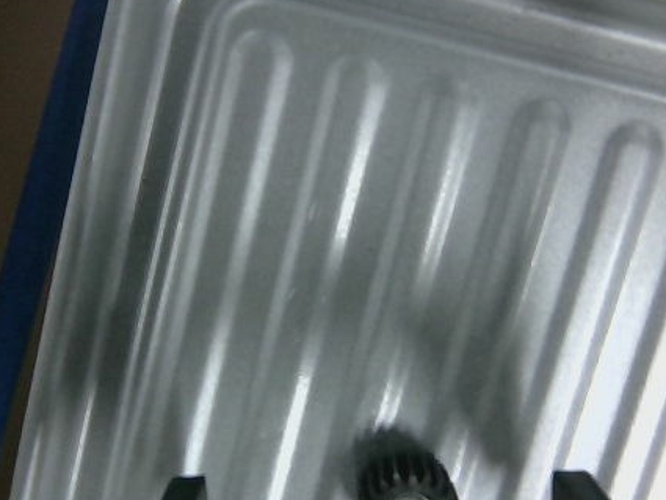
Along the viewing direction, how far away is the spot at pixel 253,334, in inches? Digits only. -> 6.3
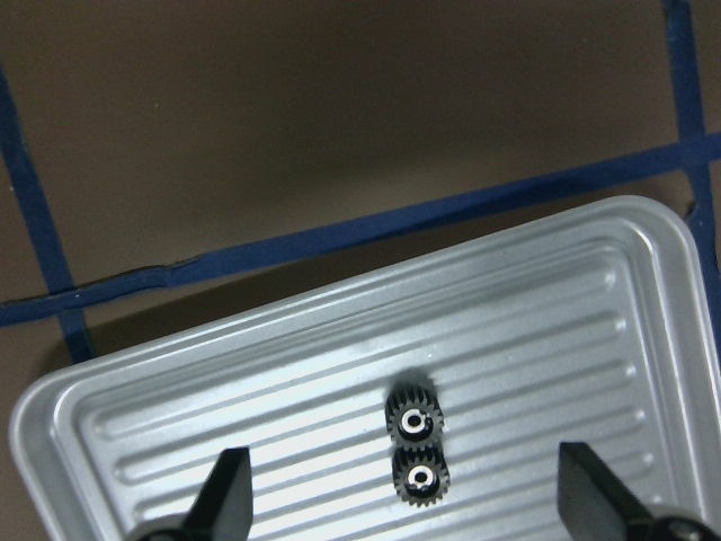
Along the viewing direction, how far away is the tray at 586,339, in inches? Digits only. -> 8.0
